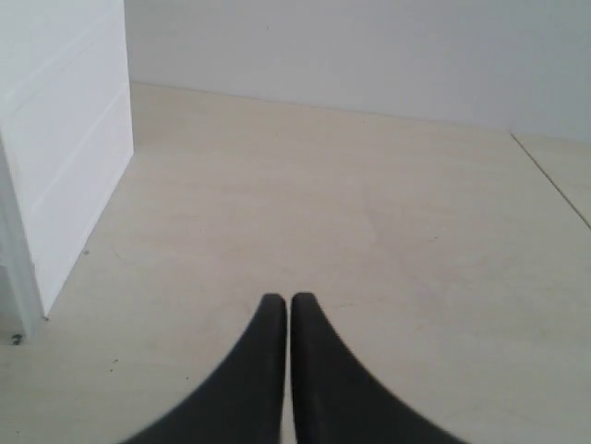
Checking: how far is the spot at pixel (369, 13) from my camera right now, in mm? Looking through the camera, the spot at pixel (369, 13) is about 602 millimeters away.
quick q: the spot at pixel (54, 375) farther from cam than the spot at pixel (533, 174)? No
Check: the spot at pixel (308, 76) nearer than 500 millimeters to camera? No
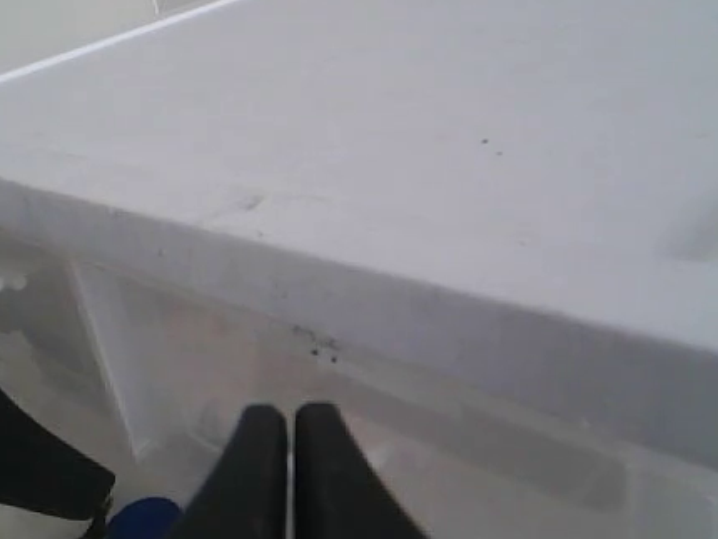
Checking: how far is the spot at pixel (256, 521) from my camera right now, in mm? Looking through the camera, the spot at pixel (256, 521) is about 84 millimeters away.
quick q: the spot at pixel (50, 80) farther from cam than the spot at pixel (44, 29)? No
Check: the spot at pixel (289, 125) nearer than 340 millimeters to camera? Yes
